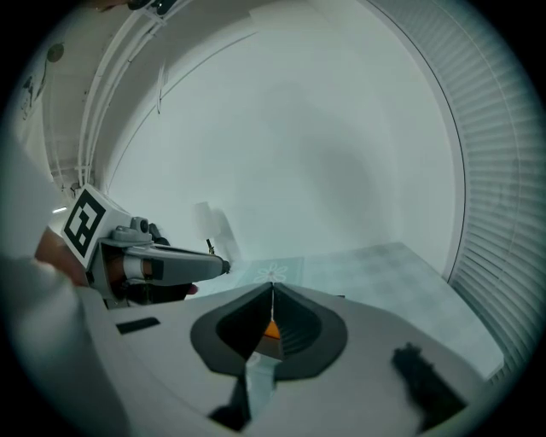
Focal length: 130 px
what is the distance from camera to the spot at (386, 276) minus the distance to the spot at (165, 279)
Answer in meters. 0.232 metres more distance.
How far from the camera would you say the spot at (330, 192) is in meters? It's 0.523 metres away.
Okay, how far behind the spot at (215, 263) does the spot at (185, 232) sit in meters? Approximately 0.666 metres.
